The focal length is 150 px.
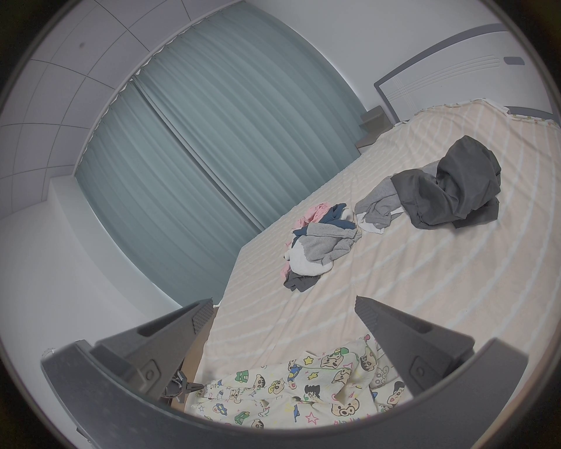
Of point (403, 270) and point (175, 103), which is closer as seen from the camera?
point (403, 270)

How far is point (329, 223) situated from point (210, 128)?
137.8 cm

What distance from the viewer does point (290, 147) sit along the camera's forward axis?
4.352 ft

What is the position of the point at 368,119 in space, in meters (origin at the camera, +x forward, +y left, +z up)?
(1.262, -0.928, 1.117)

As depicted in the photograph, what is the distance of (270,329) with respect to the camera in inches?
16.92

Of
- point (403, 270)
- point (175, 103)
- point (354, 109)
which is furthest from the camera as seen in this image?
point (354, 109)

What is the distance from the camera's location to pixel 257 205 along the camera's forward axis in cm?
145.4

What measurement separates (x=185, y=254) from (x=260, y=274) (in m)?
1.24

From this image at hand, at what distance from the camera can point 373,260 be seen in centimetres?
37.7

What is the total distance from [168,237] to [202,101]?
146.0 centimetres

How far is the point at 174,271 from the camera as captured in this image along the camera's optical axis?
1576 mm

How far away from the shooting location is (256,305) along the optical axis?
1.913ft

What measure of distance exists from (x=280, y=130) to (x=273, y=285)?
4.266 feet

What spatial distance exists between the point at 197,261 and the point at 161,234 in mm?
523

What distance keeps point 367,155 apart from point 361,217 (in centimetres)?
79.1

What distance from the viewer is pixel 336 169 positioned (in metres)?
1.44

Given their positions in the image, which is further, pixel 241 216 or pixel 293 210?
pixel 241 216

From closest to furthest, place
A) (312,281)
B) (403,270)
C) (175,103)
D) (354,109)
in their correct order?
(403,270) < (312,281) < (175,103) < (354,109)

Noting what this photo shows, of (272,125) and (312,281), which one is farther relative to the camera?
(272,125)

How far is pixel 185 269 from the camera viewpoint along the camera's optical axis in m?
1.59

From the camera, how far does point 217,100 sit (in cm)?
111.4

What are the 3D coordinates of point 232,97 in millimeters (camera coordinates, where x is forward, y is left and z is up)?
(1123, 452, 1192)

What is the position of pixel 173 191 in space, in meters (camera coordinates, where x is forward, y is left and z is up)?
(1.328, 1.080, 0.334)
